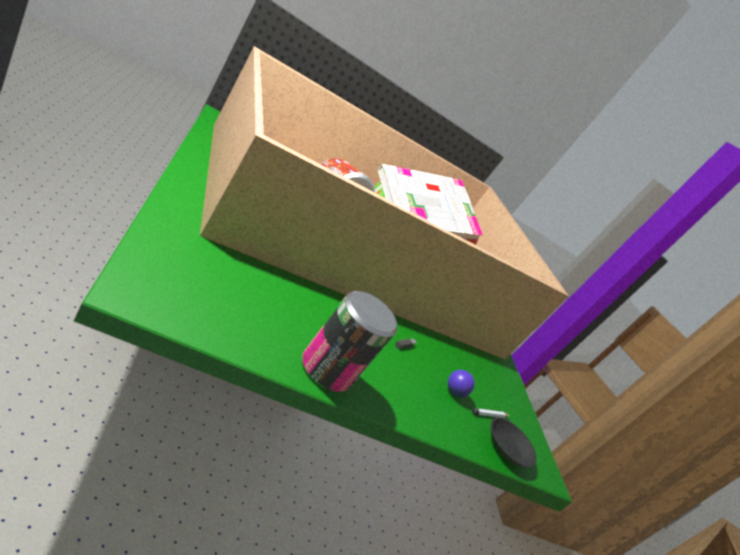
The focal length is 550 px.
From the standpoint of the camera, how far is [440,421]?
0.768m

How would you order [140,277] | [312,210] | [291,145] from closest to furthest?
[140,277]
[312,210]
[291,145]

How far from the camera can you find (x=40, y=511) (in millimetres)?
1230

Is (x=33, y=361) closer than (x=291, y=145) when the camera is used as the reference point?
No

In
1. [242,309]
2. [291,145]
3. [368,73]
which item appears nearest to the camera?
[242,309]

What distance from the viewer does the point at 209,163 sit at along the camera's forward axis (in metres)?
0.946

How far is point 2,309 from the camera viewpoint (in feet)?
5.108

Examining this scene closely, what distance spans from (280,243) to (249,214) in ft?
0.215

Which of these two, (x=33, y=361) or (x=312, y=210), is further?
(x=33, y=361)

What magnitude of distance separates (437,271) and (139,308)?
0.457 meters

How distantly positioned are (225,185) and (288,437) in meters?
1.247

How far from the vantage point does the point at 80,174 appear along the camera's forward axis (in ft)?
7.308

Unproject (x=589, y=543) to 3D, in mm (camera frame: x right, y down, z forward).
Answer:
(876, 1061, 2206)

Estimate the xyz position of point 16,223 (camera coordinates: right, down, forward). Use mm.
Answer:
(-1170, -179, 1829)

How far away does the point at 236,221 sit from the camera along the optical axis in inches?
30.18

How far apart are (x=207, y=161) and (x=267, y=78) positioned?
213mm

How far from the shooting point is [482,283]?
3.001 ft

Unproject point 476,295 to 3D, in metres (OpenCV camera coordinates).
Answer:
(0.179, 0.030, 0.929)

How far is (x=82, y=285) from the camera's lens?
1.794m

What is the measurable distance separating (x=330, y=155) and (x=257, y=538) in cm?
103.1

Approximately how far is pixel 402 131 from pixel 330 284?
698 mm

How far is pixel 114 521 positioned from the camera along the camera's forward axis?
130.4 centimetres

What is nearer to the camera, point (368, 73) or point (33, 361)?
point (368, 73)
